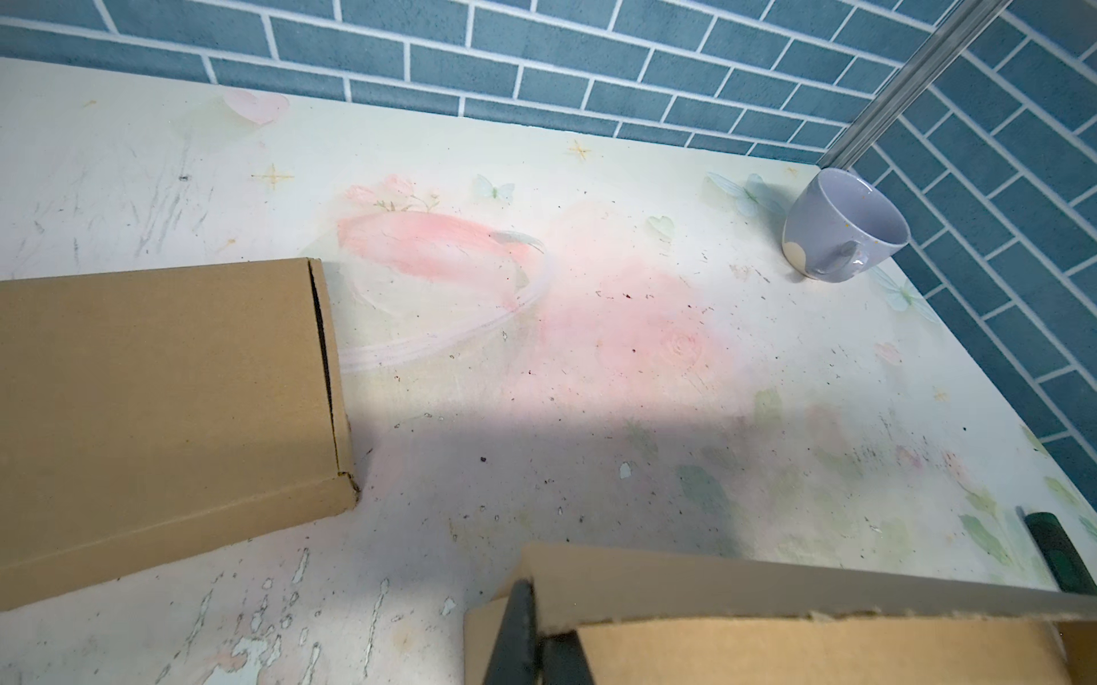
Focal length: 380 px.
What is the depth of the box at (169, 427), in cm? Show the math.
Physical size ≈ 15.0 cm
Edge pixels: (157, 270), (179, 558)
Size in pixels = √((179 - 157)² + (558 - 270)²) = 289 px
Depth = focal length · physical size / size in pixels = 380 · 15.0 / 289 = 19.7 cm
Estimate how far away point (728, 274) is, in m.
0.44
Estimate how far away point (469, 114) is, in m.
0.48
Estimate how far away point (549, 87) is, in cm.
47.5
